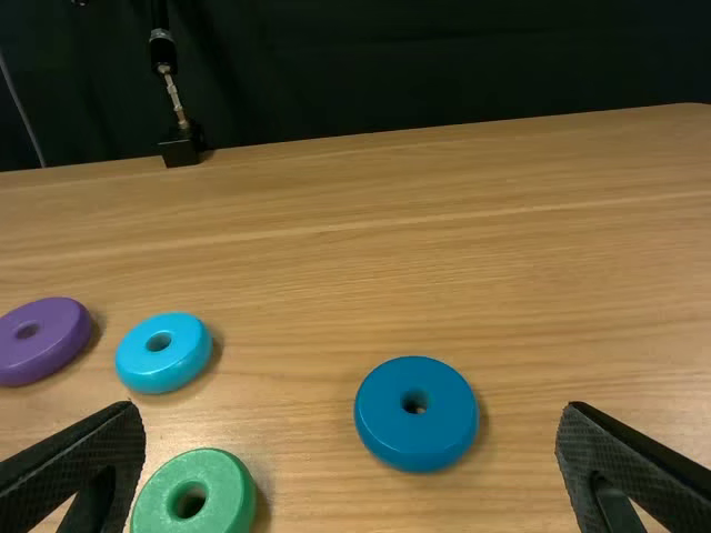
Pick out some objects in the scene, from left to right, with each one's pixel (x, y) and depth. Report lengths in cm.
purple ring: [38, 338], 30.6 cm
light blue ring: [143, 369], 27.3 cm
green ring: [199, 490], 21.1 cm
dark blue ring: [412, 413], 24.3 cm

